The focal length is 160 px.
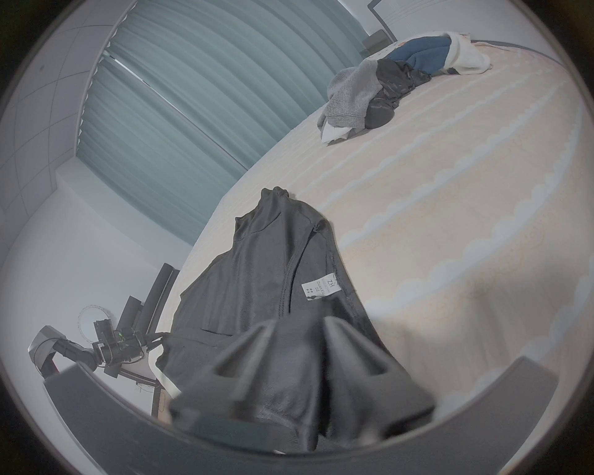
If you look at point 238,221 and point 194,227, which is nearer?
point 238,221

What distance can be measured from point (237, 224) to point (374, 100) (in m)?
0.411

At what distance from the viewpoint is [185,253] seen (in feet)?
7.081

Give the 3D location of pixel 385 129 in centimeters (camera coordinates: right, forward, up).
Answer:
(15.5, 22.6, 18.8)

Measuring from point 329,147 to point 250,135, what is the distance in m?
1.290

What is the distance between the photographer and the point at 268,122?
1216 mm

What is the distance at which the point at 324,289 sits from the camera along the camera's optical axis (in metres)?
0.135

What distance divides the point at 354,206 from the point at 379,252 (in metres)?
0.072

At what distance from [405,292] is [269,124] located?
5.135 feet

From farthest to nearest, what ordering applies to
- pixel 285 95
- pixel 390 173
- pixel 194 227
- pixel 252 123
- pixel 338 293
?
pixel 194 227 > pixel 252 123 > pixel 285 95 > pixel 390 173 > pixel 338 293

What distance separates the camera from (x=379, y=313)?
0.101 meters

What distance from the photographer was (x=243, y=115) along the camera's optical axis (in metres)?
1.153

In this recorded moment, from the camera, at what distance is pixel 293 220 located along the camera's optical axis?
0.234m

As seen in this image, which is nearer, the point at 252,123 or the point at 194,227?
the point at 252,123

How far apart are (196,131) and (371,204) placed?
5.734 ft

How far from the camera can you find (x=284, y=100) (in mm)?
1085

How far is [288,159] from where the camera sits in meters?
0.510

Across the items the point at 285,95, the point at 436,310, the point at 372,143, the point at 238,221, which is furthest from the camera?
the point at 285,95

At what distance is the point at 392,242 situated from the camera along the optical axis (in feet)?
0.410

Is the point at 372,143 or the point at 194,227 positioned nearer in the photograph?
the point at 372,143

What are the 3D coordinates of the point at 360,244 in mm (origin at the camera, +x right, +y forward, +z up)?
(61, 147, -6)

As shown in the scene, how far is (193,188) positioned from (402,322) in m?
2.081

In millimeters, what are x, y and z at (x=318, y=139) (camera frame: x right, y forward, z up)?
(64, 434, 294)
